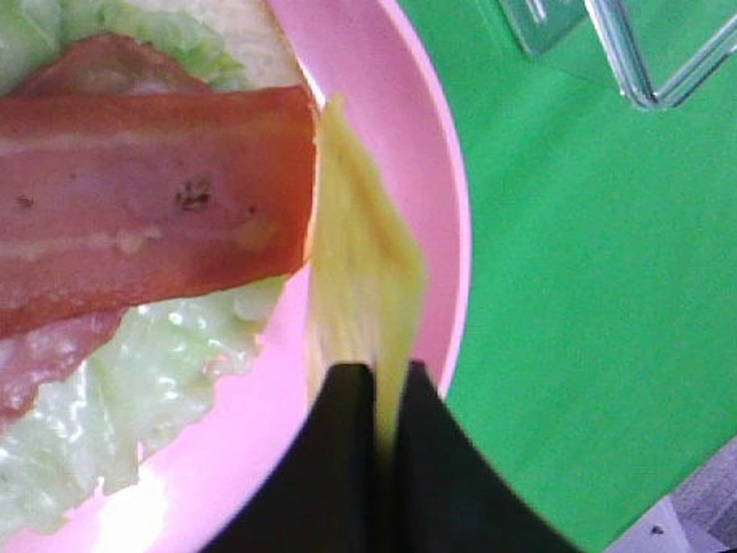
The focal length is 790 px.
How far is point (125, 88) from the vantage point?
141mm

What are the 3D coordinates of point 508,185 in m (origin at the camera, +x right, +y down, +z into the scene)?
(0.043, -0.028, 0.241)

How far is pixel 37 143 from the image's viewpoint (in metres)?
0.137

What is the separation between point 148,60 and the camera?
0.467 ft

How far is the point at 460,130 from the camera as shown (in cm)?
22.4

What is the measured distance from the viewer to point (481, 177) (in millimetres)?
234

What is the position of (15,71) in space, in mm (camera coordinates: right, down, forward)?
(-61, -36, 135)

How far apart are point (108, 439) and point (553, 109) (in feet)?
0.513

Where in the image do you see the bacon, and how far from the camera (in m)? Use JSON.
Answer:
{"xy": [87, 204], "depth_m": 0.144}

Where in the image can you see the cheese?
(361, 295)

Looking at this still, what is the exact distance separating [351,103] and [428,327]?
0.202ft

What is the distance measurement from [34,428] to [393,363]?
0.281 feet

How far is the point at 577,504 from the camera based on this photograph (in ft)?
1.034

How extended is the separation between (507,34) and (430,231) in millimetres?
66

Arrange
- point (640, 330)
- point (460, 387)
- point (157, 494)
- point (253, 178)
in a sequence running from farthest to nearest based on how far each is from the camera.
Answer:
point (640, 330)
point (460, 387)
point (157, 494)
point (253, 178)

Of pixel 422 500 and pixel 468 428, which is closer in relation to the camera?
pixel 422 500

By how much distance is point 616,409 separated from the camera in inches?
12.10

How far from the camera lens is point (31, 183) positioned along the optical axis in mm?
139
